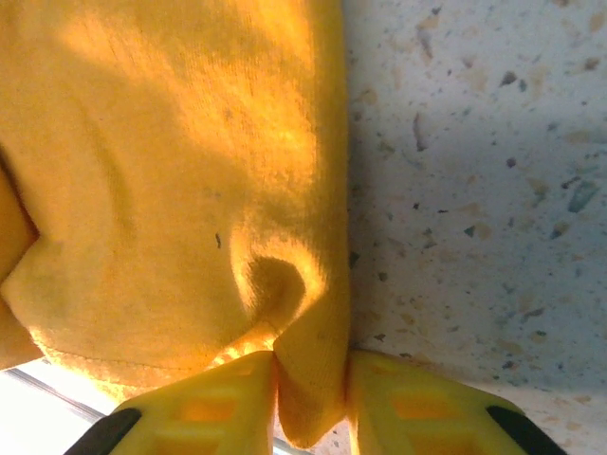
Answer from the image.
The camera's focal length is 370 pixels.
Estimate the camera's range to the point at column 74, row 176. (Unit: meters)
0.098 m
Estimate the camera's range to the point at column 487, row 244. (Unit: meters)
0.065 m
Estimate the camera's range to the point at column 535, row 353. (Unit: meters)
0.071 m
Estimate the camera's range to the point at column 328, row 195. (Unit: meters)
0.068 m
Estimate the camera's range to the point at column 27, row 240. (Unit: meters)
0.113 m
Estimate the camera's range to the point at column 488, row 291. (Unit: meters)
0.069 m
